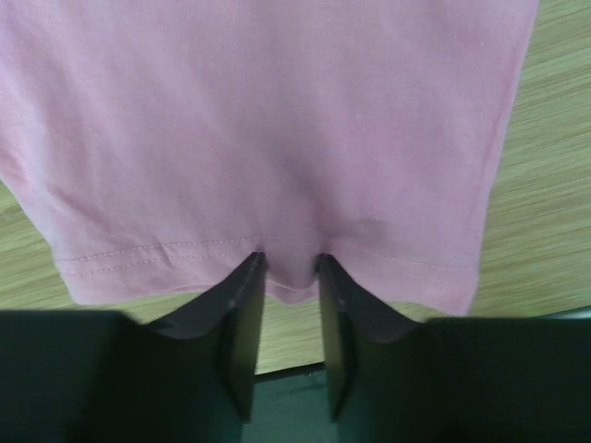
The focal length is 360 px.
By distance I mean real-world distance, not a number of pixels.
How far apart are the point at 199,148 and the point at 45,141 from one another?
0.055m

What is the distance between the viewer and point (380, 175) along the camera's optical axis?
0.130 m

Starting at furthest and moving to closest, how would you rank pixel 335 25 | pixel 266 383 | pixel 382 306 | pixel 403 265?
pixel 266 383 > pixel 403 265 > pixel 335 25 > pixel 382 306

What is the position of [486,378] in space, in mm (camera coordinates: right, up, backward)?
(16, -14, -31)

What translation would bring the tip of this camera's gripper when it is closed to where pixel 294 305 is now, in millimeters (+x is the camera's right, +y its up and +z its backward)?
(2, -19, -12)

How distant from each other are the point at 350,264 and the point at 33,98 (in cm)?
12.9

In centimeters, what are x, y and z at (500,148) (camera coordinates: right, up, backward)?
(7.1, 2.6, -12.6)

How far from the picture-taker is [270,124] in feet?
0.413

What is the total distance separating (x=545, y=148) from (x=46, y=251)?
20.4 centimetres

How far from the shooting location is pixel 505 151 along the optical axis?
127 mm

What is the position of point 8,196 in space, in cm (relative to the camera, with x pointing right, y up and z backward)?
(-11.9, 1.0, -14.7)

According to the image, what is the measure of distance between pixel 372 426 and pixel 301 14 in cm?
11.2

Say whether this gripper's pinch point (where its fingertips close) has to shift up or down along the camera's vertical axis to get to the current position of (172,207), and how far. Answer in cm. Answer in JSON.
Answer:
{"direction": "up", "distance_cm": 2.3}

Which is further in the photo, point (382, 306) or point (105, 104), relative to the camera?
point (105, 104)

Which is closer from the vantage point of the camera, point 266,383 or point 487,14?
point 487,14

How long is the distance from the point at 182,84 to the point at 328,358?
100 millimetres

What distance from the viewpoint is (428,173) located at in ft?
0.420

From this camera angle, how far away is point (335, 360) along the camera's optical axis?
0.084 m

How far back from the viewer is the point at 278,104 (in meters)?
0.123

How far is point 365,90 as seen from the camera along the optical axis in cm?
12.0

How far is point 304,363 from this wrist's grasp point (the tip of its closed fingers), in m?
0.059

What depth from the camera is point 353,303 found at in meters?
0.093

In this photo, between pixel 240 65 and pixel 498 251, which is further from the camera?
pixel 498 251

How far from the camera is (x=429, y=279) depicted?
0.145m

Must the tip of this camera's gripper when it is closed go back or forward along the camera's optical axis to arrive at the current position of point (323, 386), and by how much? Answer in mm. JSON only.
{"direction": "forward", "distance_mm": 32}

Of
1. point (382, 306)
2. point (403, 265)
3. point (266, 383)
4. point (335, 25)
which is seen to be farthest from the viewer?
point (266, 383)

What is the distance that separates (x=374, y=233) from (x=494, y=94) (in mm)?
62
